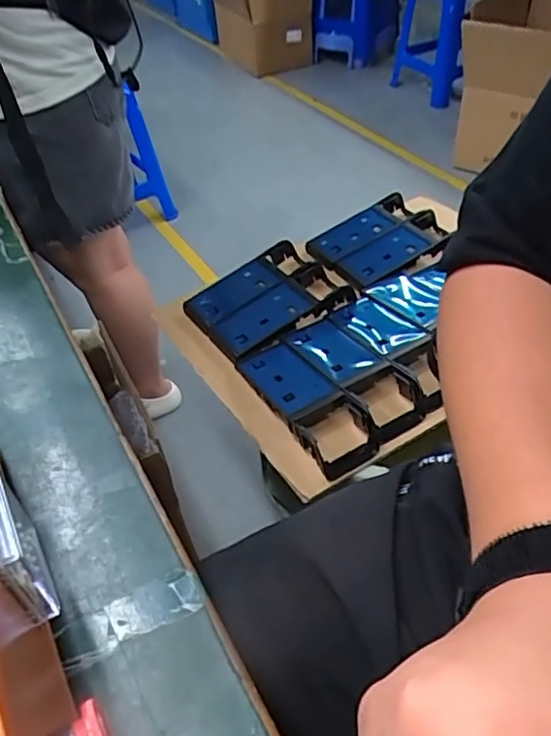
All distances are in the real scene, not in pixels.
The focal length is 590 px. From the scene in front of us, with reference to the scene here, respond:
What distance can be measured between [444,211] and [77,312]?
2.829 feet

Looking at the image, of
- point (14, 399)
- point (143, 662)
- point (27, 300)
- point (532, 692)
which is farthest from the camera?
point (27, 300)

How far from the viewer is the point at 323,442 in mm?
663

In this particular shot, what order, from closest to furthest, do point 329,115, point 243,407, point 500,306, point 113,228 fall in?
1. point 500,306
2. point 243,407
3. point 113,228
4. point 329,115

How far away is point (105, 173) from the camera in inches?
35.28

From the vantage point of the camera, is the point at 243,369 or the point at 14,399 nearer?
the point at 14,399

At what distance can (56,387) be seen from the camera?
40.5 centimetres

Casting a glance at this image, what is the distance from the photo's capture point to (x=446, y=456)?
0.409 m

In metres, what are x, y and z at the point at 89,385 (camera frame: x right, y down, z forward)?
(-0.127, 0.012, 0.403)

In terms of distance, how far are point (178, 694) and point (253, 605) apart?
15.6 cm

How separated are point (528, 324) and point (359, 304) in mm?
539

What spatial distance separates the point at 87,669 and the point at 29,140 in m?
0.741

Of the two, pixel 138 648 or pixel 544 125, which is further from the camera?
pixel 544 125

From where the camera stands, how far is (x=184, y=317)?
83.0 cm

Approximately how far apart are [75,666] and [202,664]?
0.194 feet

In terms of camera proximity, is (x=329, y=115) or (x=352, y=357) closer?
(x=352, y=357)

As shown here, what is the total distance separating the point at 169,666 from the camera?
27.3 centimetres

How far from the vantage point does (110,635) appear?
0.285 metres

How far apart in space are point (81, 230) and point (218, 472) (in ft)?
1.814

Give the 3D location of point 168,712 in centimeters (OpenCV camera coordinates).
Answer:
(-4.7, 15.1, 25.9)

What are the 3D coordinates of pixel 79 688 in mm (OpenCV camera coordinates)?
(-89, 145, 266)

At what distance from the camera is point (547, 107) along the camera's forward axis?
309 millimetres

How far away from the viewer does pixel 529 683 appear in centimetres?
14.9
